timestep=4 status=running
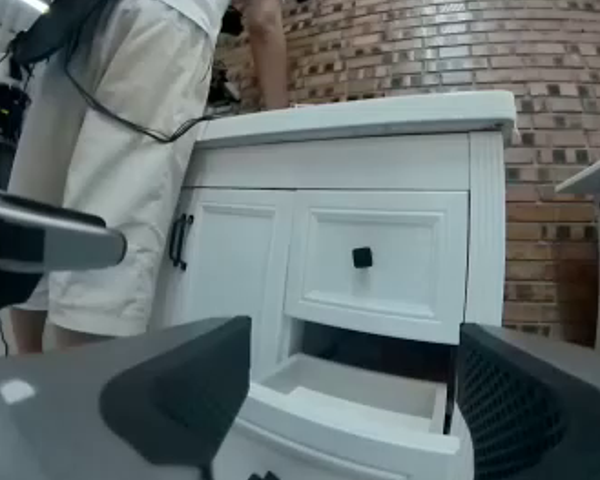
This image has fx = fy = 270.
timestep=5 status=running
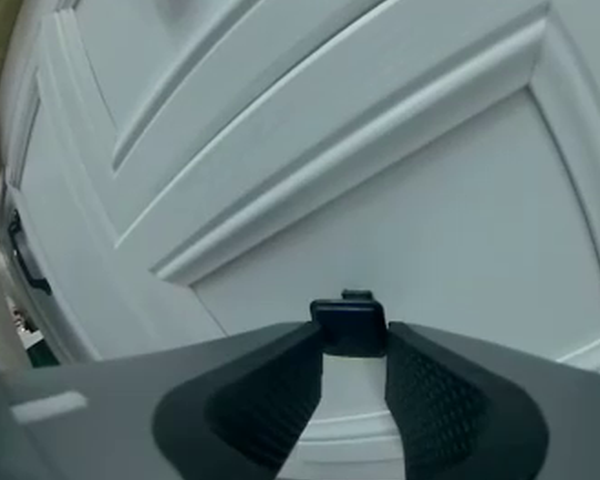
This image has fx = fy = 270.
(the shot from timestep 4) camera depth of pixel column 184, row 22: 0.442 meters.
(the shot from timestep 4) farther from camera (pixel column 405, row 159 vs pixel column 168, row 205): Pixel column 168, row 205.
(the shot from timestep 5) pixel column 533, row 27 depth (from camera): 0.046 meters.
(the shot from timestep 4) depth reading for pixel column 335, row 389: 0.419 meters.
